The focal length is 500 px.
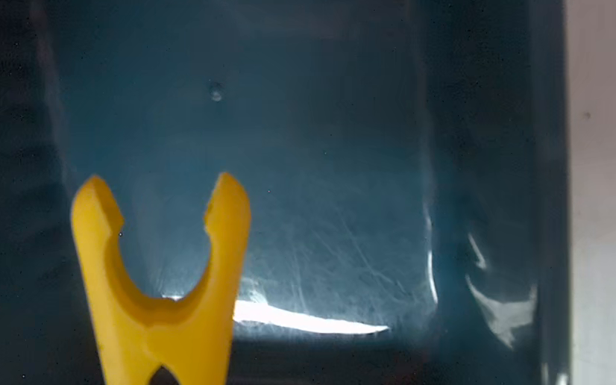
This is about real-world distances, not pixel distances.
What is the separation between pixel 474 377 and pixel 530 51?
9.6 centimetres

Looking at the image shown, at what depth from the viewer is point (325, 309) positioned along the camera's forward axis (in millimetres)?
189

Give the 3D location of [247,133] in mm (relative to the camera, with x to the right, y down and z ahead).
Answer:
(-23, -19, 176)

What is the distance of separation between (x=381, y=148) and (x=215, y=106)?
0.056m

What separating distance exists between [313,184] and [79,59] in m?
0.098

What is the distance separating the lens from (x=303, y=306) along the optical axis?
0.190 m

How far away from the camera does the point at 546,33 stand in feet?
0.348

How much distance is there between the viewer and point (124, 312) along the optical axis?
0.073 meters

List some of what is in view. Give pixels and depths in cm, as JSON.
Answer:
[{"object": "dark blue bin", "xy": [552, 207], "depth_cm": 11.5}, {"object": "yellow clothespin", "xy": [161, 332], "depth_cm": 7.4}]

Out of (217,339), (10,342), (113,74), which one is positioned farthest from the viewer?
(113,74)

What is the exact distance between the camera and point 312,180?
0.177 meters

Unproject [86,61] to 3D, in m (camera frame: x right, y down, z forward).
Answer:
(-0.085, -0.047, 0.177)

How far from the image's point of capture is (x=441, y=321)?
18.5 cm

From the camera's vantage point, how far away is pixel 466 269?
17.2 cm

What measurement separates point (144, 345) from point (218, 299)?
13 millimetres

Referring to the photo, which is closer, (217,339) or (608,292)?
(217,339)

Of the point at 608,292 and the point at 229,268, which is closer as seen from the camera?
the point at 229,268

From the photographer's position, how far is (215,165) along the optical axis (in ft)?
0.592
